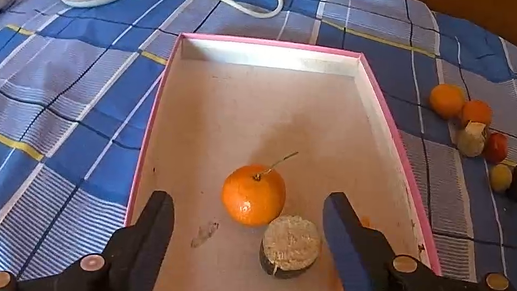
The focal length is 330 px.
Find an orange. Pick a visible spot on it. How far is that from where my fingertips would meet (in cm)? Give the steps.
Where the fingertips would meet: at (246, 196), depth: about 13.1 cm
Orange: at (254, 191), depth: about 19.3 cm
Ahead = object depth - fingertip depth = 19.3 - 13.1 = 6.2 cm
Right of the fingertips: about 0.5 cm
Down from the fingertips: about 1.3 cm
Distance = sqrt(ahead^2 + right^2 + down^2) = sqrt(6.2^2 + 0.5^2 + 1.3^2) = 6.4 cm
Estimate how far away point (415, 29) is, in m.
0.413
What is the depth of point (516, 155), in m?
0.282
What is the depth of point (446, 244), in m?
0.205
